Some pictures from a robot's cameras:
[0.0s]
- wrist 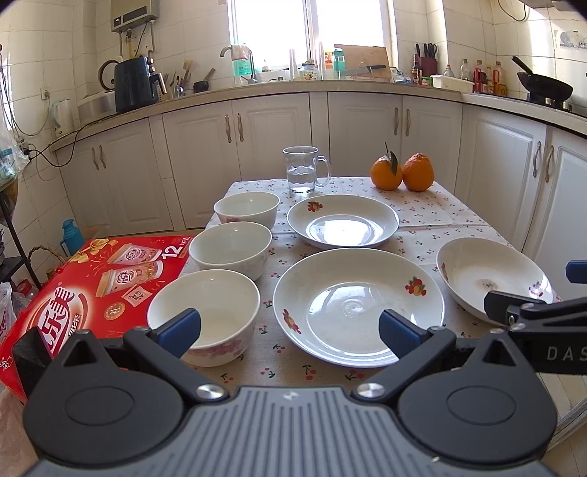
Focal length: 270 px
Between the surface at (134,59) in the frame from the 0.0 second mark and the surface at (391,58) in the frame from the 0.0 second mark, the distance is 1.61 m.
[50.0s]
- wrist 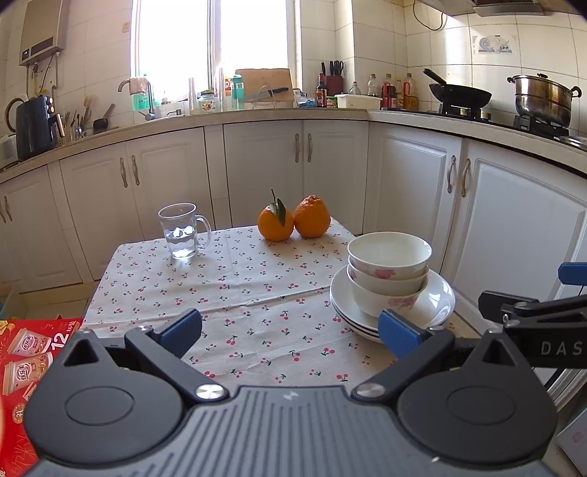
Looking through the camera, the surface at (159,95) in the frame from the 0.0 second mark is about 1.24 m away.
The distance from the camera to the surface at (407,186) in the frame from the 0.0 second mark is 0.62 m.
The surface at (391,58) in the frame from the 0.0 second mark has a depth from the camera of 1.45 m.
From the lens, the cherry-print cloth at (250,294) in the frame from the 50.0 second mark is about 0.44 m away.
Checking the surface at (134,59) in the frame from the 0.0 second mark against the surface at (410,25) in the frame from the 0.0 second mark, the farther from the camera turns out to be the surface at (410,25) in the frame from the 0.0 second mark.
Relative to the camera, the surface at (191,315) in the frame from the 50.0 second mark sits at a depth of 0.13 m.
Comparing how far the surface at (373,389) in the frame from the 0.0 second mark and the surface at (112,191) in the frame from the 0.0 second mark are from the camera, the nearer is the surface at (373,389) in the frame from the 0.0 second mark.
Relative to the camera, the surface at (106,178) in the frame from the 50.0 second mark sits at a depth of 1.04 m.
